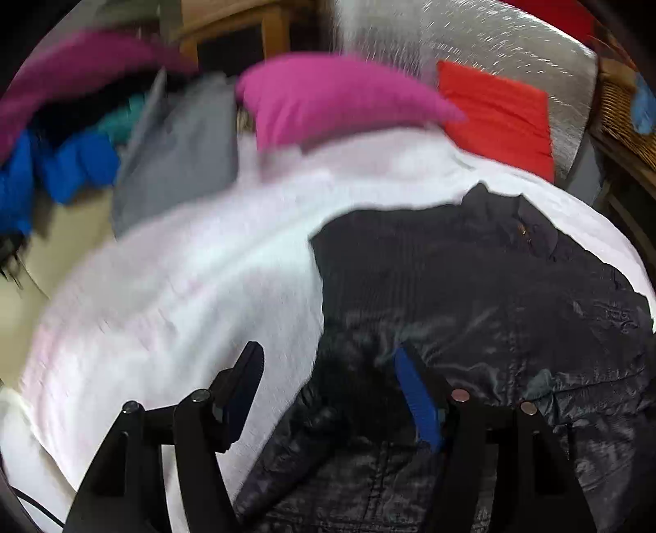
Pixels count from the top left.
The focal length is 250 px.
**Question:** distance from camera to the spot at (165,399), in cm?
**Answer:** 16.0

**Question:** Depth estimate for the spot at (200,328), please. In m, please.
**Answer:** 0.205

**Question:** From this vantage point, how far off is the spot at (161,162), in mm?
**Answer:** 353

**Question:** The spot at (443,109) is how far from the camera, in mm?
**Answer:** 346

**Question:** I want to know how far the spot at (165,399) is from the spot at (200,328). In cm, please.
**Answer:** 7.5

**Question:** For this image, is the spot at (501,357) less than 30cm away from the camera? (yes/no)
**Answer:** yes

